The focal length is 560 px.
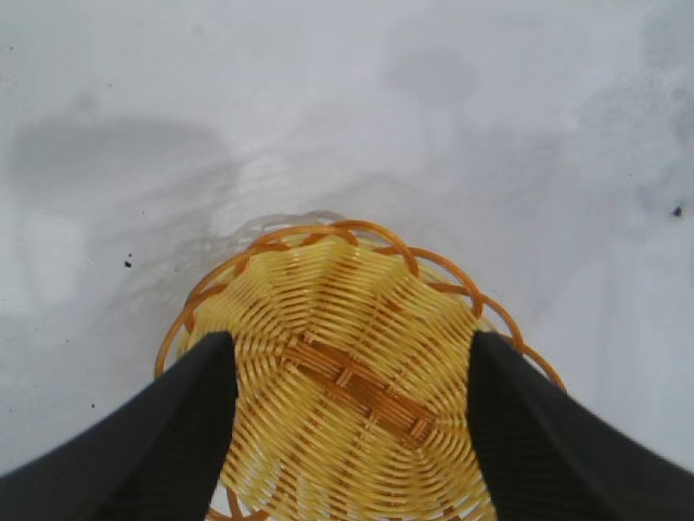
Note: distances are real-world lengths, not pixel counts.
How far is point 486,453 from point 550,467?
3.3cm

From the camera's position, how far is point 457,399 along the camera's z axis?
230mm

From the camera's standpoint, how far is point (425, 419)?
230 millimetres

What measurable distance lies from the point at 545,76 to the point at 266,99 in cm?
12.2

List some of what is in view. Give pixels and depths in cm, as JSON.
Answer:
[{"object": "basket", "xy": [358, 379], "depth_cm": 22.4}]

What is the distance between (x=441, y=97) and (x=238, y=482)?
18.0 centimetres

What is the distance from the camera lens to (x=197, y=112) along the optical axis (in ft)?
0.759

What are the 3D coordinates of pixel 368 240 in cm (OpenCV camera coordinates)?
(0.6, -0.2, 23.3)

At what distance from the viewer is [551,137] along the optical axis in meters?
0.247

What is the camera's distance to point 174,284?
0.768 ft

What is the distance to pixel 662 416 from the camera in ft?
0.869

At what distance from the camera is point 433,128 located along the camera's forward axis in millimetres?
239

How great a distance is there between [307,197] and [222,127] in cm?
4.6

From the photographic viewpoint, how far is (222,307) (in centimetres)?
21.1

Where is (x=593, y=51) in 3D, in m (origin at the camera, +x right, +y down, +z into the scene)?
(0.106, -0.086, 0.250)

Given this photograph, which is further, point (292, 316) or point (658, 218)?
point (658, 218)

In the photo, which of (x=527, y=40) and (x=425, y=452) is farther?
(x=527, y=40)

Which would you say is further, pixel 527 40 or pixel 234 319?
pixel 527 40
